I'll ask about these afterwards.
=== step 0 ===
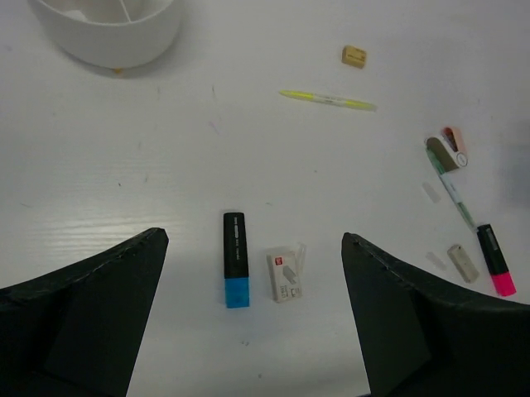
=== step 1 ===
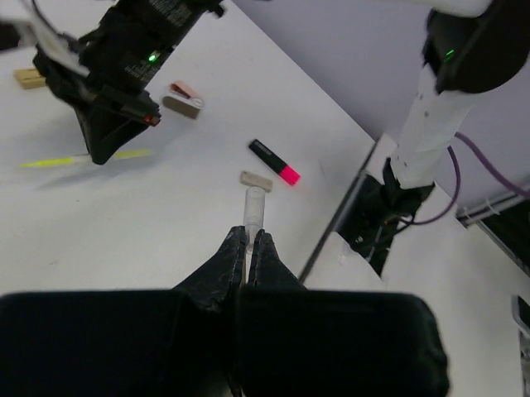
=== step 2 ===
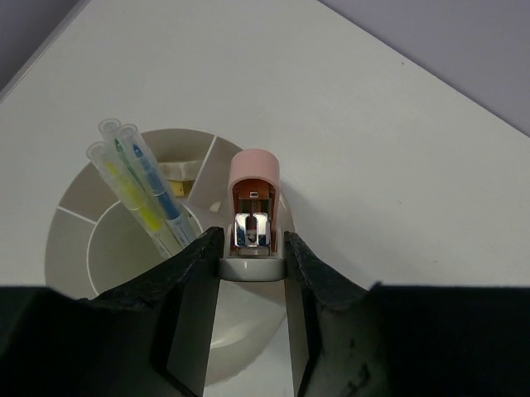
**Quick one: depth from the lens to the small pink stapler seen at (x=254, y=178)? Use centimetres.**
13.1 centimetres

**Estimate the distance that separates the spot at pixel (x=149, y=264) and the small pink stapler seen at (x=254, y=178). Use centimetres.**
10.3 centimetres

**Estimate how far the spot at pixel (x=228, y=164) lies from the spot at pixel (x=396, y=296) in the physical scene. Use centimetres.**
17.0 centimetres

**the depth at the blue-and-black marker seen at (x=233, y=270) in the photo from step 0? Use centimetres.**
35.5 centimetres

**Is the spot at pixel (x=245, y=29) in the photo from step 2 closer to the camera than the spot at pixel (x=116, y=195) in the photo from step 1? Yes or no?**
Yes

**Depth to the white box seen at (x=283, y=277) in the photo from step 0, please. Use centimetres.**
37.0 centimetres

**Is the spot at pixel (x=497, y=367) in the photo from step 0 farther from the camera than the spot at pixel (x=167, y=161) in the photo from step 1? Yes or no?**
No

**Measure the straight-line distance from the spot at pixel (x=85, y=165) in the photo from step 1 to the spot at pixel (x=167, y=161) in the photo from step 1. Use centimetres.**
10.6 centimetres

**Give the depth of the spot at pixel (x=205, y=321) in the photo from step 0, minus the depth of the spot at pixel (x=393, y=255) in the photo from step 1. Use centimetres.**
-28.2 centimetres

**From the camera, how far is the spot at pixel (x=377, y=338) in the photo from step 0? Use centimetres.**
10.1 centimetres

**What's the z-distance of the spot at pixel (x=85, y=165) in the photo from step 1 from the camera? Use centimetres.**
40.2 centimetres

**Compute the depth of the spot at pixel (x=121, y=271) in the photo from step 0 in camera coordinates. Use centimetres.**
10.6 centimetres

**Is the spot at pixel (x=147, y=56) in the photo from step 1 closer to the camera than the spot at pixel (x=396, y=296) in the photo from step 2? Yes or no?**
No

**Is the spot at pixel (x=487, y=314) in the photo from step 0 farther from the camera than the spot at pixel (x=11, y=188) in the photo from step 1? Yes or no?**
No

